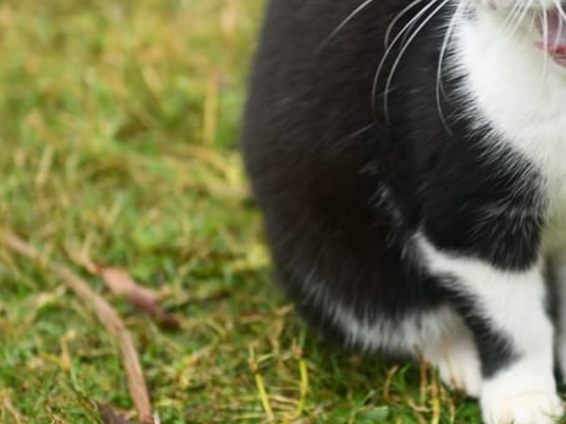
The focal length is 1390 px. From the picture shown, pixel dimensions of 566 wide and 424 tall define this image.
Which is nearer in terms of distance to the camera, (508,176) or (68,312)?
(508,176)

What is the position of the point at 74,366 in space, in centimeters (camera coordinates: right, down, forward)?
(-36, 27, 248)

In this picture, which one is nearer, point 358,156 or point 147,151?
point 358,156

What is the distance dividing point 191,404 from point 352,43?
0.67 m

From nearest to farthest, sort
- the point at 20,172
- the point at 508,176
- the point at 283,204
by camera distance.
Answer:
the point at 508,176, the point at 283,204, the point at 20,172

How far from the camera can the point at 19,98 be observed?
11.3ft

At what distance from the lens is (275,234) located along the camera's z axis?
2.47 meters

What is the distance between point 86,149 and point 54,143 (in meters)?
0.09

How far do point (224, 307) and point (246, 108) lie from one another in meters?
0.38

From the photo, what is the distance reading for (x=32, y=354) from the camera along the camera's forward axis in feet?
8.33

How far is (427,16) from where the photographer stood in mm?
2138

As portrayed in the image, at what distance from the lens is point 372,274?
235 cm

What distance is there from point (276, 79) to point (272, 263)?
359 millimetres

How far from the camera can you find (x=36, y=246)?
9.35 feet

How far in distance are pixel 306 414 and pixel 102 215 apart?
793 millimetres

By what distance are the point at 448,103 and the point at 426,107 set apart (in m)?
0.05

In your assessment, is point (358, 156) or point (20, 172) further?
point (20, 172)

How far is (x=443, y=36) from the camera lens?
82.6 inches

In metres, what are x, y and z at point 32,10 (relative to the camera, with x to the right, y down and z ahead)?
(-0.68, -0.56, 3.94)

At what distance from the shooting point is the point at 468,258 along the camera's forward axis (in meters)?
2.16

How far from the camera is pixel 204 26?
11.9ft

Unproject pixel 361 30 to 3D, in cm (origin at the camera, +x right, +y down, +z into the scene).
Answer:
(13, -30, 226)

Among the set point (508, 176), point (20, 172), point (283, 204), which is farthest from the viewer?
point (20, 172)
